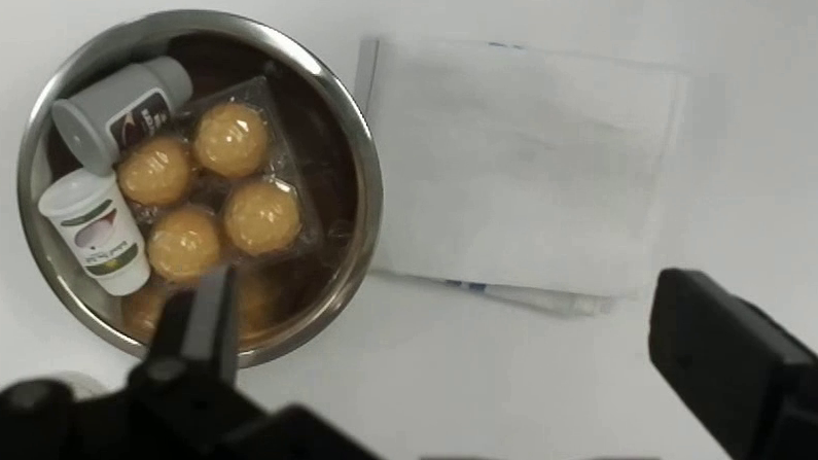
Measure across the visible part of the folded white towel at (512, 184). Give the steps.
Physical size ≈ 14.9 cm
Edge pixels: (498, 296), (531, 50)
Size in the image = √((531 − 498)² + (296 − 50)²) = 248 px
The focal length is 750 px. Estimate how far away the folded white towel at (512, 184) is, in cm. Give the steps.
Distance = focal length × physical size ÷ size in the image = 750 × 14.9 ÷ 248 = 45.1 cm
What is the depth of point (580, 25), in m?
0.433
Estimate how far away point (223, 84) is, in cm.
45.6
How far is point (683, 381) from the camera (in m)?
0.150
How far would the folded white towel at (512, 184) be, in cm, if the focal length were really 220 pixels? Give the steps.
Distance = focal length × physical size ÷ size in the image = 220 × 14.9 ÷ 248 = 13.2 cm
